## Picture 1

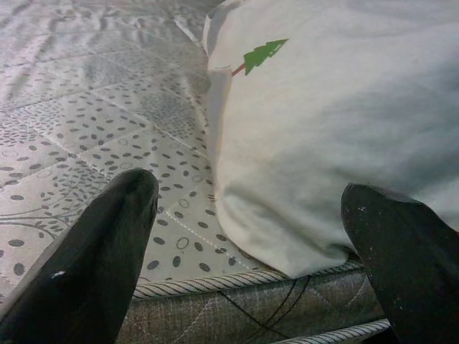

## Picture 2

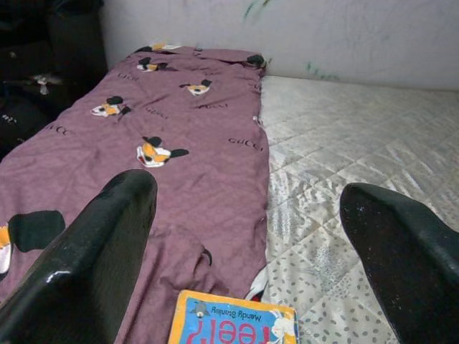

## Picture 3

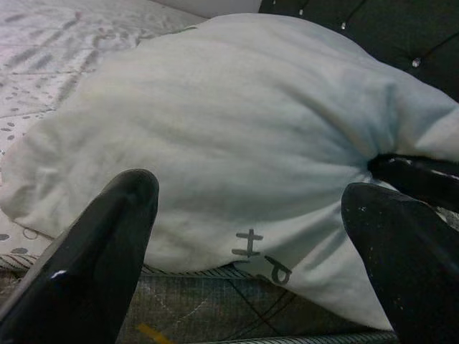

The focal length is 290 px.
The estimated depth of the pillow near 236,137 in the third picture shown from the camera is 18 cm.
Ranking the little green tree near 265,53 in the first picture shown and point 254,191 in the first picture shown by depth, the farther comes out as the little green tree near 265,53 in the first picture shown.
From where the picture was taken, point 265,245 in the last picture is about 20 cm away.
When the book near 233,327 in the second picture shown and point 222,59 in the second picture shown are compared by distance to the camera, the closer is the book near 233,327 in the second picture shown.
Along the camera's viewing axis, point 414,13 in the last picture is 59 cm out.
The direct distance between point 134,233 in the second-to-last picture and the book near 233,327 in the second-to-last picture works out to 35 cm.
